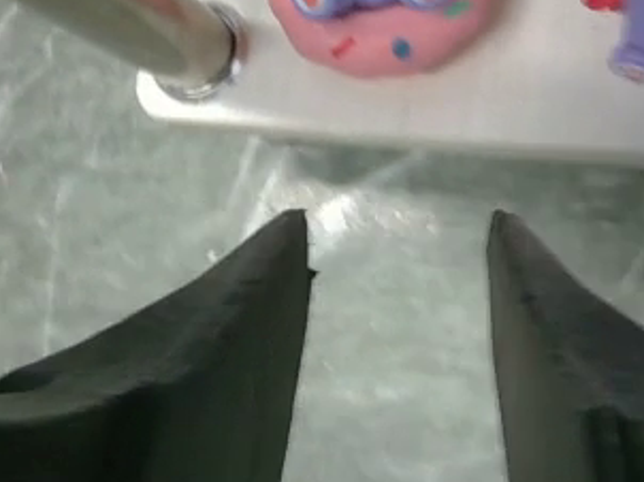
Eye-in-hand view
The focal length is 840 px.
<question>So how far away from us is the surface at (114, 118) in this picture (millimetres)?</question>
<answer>330 millimetres from the camera.</answer>
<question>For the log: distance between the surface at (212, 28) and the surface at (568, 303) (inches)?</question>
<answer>Straight line: 6.2 inches.</answer>
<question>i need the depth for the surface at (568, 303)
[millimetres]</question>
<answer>I'd say 99 millimetres.</answer>
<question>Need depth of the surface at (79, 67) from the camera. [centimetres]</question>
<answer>It's about 33.8 centimetres away.</answer>
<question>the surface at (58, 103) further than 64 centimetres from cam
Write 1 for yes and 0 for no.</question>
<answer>0</answer>
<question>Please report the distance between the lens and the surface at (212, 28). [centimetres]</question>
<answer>Approximately 22.8 centimetres.</answer>
